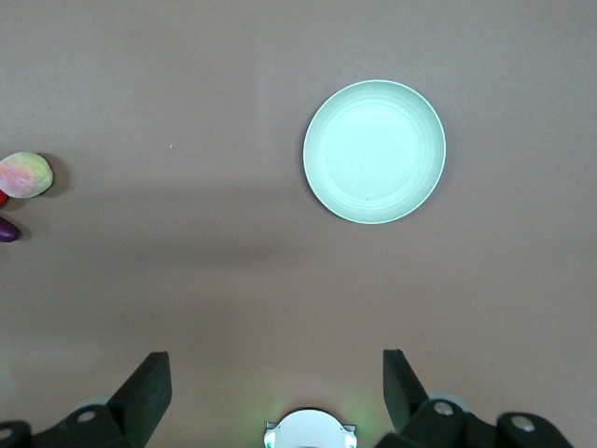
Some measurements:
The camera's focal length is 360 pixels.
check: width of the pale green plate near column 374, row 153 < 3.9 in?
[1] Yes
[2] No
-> [2]
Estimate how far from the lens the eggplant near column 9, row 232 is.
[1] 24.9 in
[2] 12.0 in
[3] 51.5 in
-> [1]
